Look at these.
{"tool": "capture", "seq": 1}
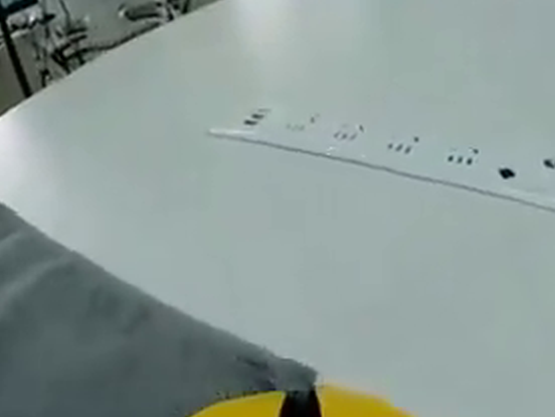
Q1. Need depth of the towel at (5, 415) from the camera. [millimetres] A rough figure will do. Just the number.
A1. 145

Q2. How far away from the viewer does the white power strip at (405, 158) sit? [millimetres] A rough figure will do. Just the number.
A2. 268

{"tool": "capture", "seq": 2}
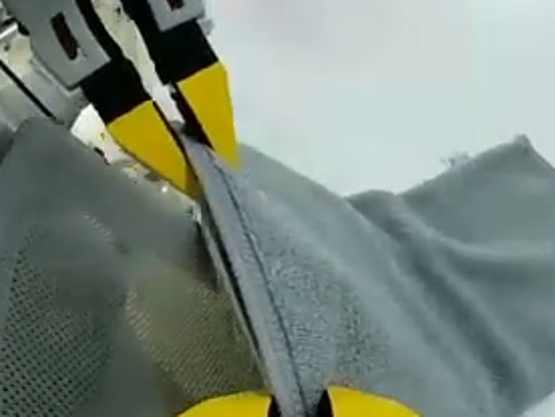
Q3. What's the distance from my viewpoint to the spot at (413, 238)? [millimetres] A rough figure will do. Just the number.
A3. 283

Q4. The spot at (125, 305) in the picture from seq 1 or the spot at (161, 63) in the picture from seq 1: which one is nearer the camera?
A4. spot at (125, 305) in the picture from seq 1

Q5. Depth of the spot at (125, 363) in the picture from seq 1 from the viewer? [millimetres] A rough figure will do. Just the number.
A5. 164

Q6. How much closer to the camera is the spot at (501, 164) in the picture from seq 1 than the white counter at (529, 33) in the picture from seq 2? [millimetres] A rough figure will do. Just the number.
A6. 235

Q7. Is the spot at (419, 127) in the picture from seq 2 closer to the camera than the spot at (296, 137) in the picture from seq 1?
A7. No

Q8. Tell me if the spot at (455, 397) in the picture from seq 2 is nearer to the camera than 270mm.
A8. Yes

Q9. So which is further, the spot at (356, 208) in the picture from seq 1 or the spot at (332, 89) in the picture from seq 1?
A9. spot at (332, 89) in the picture from seq 1

